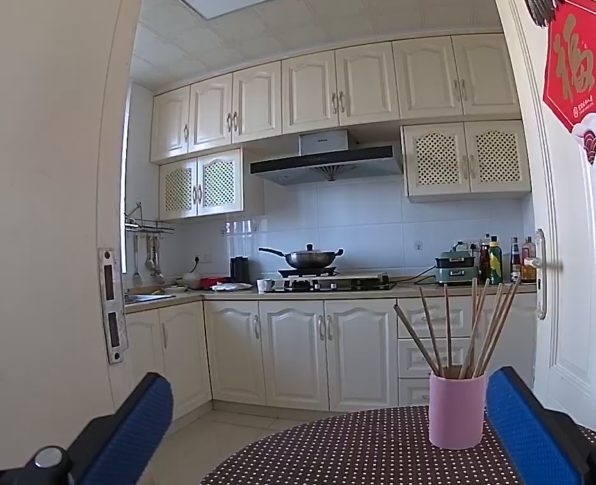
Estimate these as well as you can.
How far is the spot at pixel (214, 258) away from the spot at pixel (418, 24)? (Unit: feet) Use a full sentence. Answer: A string stretched from the spot at pixel (214, 258) to the spot at pixel (418, 24) would measure 6.9 feet.
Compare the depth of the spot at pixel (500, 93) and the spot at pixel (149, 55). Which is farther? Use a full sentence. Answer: Between the spot at pixel (500, 93) and the spot at pixel (149, 55), the one lying at greater depth is the spot at pixel (149, 55).
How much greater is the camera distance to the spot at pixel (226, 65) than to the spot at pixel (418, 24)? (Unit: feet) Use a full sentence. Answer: The depth of the spot at pixel (226, 65) exceeds that of the spot at pixel (418, 24) by 1.6 feet.
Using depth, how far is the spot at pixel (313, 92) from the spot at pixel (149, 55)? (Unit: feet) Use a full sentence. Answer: The spot at pixel (313, 92) and the spot at pixel (149, 55) are 3.6 feet apart.
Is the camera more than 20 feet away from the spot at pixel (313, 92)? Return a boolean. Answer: false
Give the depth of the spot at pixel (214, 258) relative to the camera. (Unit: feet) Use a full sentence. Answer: From where the picture was taken, the spot at pixel (214, 258) is about 9.5 feet away.
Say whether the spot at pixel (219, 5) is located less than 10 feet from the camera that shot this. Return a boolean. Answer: true
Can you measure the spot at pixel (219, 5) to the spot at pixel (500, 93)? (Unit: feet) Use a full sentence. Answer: Measured in 3D, the distance from the spot at pixel (219, 5) to the spot at pixel (500, 93) is 5.2 feet.
